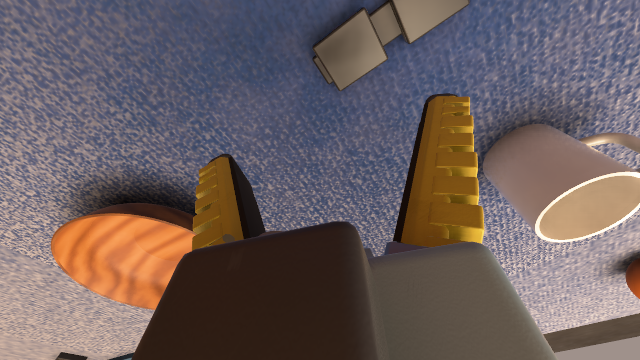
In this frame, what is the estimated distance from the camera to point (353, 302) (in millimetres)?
28

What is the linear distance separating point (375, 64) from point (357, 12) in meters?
0.04

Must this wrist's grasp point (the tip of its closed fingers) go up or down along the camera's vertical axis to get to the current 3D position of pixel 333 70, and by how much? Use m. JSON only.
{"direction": "up", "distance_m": 0.077}

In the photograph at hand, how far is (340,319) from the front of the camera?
1.04 inches

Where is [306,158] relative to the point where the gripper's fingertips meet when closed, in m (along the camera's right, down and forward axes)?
(-0.020, -0.006, 0.144)

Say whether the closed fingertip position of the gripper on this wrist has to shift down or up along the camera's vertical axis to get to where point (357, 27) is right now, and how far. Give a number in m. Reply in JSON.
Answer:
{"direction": "up", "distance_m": 0.102}

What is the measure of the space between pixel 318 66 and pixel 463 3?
0.394 feet

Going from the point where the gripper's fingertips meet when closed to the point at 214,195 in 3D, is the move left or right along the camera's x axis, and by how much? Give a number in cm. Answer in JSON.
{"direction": "left", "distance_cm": 5.2}

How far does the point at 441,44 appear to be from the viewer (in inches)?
8.52

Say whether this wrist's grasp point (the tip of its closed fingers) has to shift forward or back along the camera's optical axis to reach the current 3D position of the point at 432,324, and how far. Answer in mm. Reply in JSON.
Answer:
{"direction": "back", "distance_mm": 100}

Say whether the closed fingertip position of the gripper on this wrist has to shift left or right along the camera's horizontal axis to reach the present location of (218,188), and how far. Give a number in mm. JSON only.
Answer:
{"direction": "left", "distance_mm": 52}

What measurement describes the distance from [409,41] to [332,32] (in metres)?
0.06

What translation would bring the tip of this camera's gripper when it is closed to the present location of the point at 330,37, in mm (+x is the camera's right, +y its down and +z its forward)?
(5, -97, 56)

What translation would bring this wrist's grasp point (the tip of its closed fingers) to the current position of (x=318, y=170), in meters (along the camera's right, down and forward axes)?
(-0.006, 0.007, 0.155)

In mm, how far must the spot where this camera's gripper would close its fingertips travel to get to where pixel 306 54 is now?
122

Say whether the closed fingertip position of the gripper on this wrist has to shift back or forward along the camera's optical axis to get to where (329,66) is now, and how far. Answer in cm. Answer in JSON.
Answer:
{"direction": "forward", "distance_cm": 7.0}

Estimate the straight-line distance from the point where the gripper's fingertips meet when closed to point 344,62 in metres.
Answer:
0.11

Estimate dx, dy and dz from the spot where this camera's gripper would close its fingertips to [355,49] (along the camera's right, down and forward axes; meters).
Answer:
(0.026, -0.090, 0.062)

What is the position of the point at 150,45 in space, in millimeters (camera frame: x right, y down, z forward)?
(-146, -116, 210)

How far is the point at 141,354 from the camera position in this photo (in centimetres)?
3.0
